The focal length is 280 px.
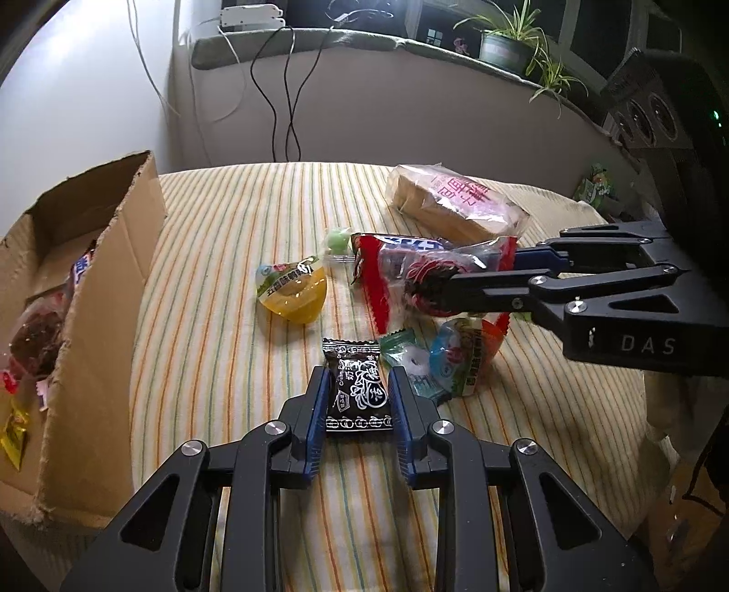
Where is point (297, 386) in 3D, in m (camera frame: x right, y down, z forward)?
(-0.029, 0.039, 0.126)

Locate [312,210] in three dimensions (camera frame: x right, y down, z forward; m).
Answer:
(-0.038, -0.076, 0.219)

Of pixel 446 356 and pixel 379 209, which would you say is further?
pixel 379 209

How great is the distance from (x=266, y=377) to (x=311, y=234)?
113 mm

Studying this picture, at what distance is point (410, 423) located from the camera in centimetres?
8.2

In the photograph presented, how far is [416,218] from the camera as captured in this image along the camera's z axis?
0.733ft

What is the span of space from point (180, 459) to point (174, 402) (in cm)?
6.5

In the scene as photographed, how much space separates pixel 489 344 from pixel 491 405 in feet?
0.11

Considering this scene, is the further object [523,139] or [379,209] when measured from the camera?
[523,139]

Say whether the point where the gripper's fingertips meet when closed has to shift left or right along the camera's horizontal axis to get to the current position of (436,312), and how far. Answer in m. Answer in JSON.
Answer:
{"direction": "right", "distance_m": 0.040}

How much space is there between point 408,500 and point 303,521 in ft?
0.15

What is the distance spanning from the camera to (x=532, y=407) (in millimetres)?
131

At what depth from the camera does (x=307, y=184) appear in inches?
9.69

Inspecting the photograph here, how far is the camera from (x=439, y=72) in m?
0.43

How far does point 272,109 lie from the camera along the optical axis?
18.02 inches

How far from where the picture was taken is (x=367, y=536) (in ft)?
0.28

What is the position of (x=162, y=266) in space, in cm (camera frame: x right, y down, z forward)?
(-13.8, -2.6, 16.2)

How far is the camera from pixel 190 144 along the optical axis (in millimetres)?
473

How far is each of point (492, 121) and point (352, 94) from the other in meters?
0.34

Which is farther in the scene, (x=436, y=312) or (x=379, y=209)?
(x=379, y=209)

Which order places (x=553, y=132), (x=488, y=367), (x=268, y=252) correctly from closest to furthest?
1. (x=488, y=367)
2. (x=268, y=252)
3. (x=553, y=132)

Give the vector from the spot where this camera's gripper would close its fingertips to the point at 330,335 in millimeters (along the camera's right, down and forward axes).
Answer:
(-15, -18, 18)

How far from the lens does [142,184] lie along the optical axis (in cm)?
13.4

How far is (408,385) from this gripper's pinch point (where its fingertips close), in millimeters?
33

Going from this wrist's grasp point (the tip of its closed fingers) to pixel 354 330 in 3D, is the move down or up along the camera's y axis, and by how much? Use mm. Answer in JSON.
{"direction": "up", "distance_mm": 20}

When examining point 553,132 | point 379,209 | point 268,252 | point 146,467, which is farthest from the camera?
point 553,132

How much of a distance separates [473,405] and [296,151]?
0.60 meters
